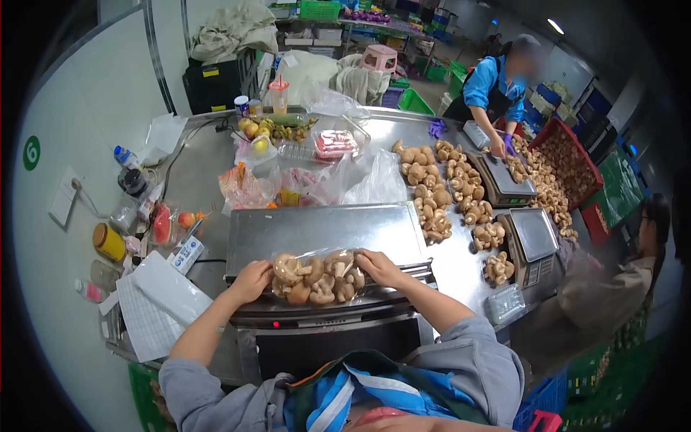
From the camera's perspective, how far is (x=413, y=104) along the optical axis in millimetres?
2642

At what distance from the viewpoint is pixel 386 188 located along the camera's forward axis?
79.6 cm

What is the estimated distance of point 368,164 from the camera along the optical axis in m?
0.900

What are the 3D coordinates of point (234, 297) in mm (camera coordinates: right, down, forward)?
(-215, 160, 338)

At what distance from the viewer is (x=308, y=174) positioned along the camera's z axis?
2.538 feet

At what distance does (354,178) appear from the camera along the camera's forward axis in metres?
0.880

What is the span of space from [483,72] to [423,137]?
0.541 metres

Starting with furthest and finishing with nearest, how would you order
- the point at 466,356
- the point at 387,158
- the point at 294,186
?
the point at 387,158, the point at 294,186, the point at 466,356

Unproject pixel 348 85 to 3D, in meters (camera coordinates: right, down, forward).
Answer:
(-0.038, -1.100, 1.752)

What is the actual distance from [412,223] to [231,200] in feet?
1.824

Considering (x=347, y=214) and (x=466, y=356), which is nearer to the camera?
(x=466, y=356)

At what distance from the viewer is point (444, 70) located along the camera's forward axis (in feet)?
14.630

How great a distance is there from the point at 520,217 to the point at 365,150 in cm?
74.6

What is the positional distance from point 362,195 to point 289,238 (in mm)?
355

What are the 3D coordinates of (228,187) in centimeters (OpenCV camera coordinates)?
(-41.5, -7.2, 65.3)

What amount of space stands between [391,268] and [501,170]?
0.923m

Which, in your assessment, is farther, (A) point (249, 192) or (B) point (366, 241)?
(A) point (249, 192)

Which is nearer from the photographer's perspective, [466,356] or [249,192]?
[466,356]

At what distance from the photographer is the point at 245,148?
79.9cm

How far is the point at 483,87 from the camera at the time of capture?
910 mm

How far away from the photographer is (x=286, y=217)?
0.518 meters

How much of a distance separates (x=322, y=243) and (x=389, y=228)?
0.554ft

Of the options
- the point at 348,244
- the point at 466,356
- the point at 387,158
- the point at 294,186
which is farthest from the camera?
the point at 387,158
